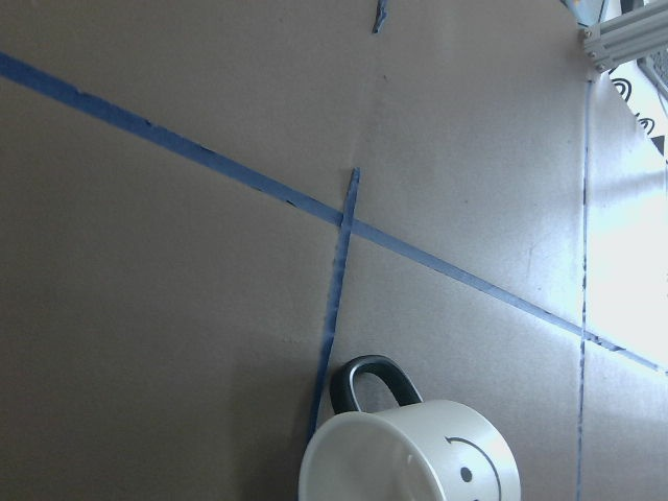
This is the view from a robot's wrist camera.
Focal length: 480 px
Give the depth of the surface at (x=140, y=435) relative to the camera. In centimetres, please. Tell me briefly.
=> Roughly 21.6 cm from the viewpoint.
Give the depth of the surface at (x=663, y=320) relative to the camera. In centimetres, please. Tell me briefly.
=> Roughly 81.0 cm from the viewpoint.
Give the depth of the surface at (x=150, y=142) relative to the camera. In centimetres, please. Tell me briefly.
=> Roughly 23.2 cm from the viewpoint.
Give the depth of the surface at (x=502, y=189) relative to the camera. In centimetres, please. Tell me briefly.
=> Roughly 46.5 cm from the viewpoint.
